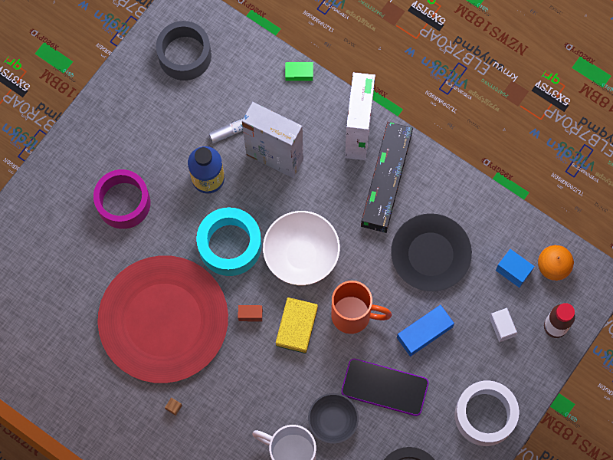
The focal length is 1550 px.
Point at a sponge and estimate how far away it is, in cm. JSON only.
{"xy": [296, 325], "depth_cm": 271.0}
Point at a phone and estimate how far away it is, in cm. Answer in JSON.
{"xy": [385, 387], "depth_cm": 269.7}
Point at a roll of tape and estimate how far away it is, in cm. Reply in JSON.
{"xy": [113, 181], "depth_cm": 279.0}
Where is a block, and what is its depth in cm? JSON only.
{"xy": [514, 267], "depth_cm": 272.0}
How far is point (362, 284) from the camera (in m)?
2.644
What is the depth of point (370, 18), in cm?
355.1
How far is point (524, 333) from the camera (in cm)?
273.0
